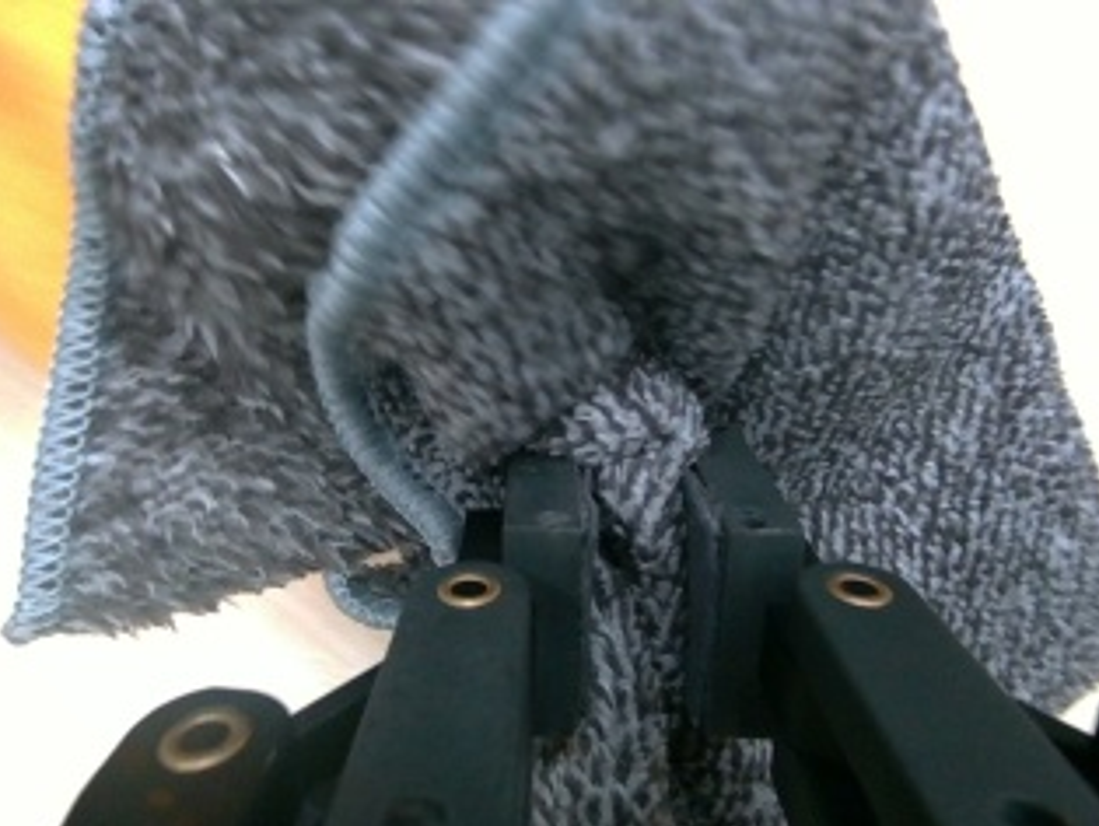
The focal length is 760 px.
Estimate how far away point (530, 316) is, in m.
0.086
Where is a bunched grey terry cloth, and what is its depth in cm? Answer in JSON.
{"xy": [652, 264], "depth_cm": 8.8}
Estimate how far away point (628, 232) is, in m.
0.084
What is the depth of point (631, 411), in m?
0.091
